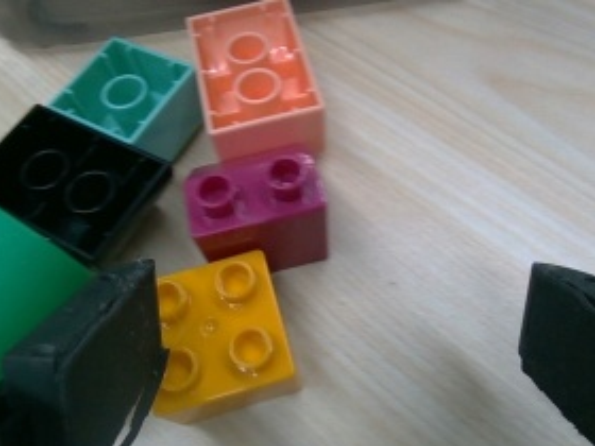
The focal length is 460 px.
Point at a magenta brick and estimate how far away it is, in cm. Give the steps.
Location: (262, 213)
Endpoints: (189, 227), (325, 201)
Span in pixels = sqrt((325 - 189)^2 + (227 - 201)^2) = 138 px
Physical span ≈ 3.1 cm
Depth = focal length * physical span / span in pixels = 460 * 3.1 / 138 = 10.3 cm
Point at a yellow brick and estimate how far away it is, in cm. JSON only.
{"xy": [224, 336], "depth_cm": 10.2}
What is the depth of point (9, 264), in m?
0.086
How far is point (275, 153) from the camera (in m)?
0.131
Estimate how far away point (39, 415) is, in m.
0.059
